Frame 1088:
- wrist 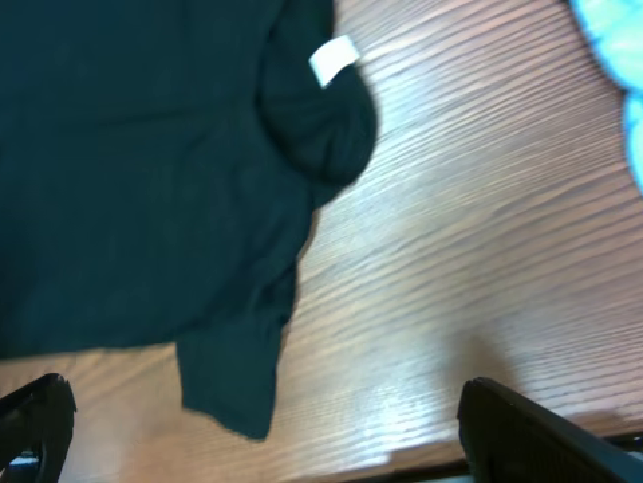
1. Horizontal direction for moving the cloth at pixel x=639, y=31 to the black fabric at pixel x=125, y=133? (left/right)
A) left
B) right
A
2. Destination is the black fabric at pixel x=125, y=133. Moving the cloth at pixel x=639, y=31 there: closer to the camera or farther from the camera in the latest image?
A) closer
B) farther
B
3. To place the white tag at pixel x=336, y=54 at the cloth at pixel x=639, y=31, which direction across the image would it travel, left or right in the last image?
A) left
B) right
B
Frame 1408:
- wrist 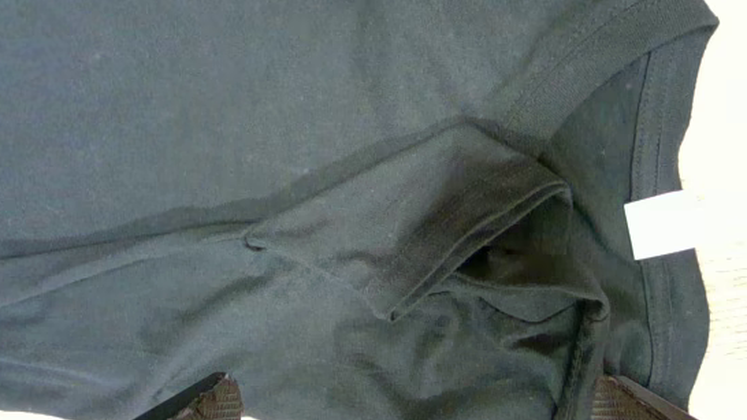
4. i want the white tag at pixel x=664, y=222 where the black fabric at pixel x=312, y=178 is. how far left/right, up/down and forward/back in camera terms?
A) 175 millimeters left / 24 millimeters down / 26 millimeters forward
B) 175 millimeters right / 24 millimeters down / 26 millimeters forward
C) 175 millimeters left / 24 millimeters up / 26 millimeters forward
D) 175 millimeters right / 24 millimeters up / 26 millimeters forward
C
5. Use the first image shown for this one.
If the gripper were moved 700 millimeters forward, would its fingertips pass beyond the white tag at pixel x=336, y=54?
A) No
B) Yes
B
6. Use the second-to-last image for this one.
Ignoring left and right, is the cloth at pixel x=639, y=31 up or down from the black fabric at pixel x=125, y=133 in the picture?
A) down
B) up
B
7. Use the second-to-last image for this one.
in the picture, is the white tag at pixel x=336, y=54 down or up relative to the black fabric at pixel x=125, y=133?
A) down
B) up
B
